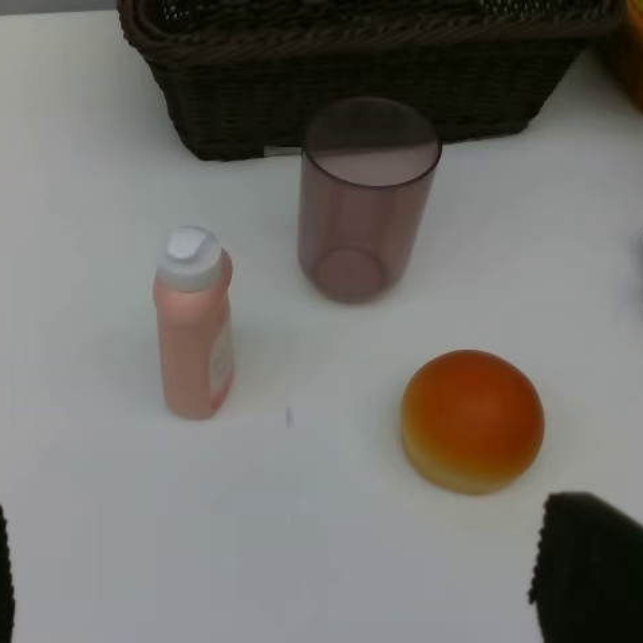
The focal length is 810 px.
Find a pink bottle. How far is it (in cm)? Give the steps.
Position in the image: (196, 328)
Edge pixels: (157, 323), (231, 322)
Apparent span = √((231 − 157)² + (323 − 322)²) = 74 px
Physical span ≈ 3.5 cm
Depth = focal length × physical span ÷ apparent span = 810 × 3.5 ÷ 74 = 38.3 cm
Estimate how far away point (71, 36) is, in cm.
60.5
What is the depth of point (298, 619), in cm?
36.0
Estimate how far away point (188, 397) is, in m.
0.40
